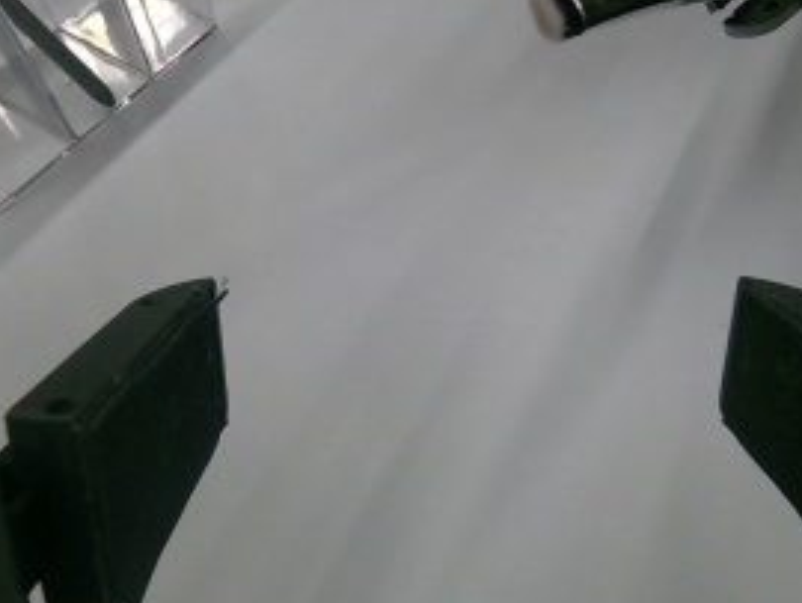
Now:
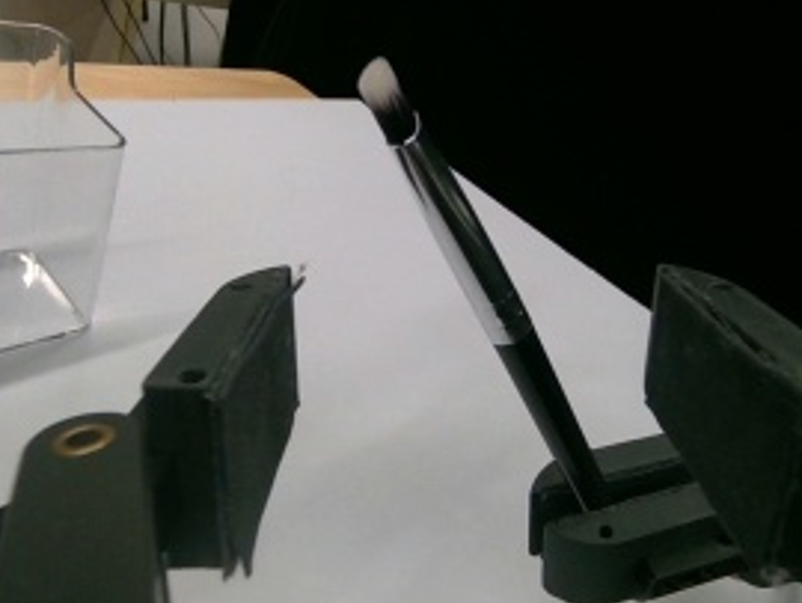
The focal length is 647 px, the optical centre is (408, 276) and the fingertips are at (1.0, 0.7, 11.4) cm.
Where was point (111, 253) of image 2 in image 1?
out of view
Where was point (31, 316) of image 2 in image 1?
[168, 33]
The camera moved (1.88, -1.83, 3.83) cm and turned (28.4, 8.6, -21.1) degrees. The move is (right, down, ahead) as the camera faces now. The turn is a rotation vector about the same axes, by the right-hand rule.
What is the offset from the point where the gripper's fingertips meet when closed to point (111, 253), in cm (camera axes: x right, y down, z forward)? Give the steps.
Same point in image 1: out of view, so can't triangulate
Depth ≈ 30.2 cm
Right of the camera = (x - centre x) × depth / focal length = (111 - 408) × 30.2 / 647 = -13.9 cm
Down from the camera = (y - centre y) × depth / focal length = (253 - 276) × 30.2 / 647 = -1.1 cm
Offset = (right, down, depth) - fingertips = (-13.9, -1.1, 30.2) - (1.0, 0.7, 11.4) = (-14.9, -1.8, 18.8) cm
Is that point where the fingertips would close? no
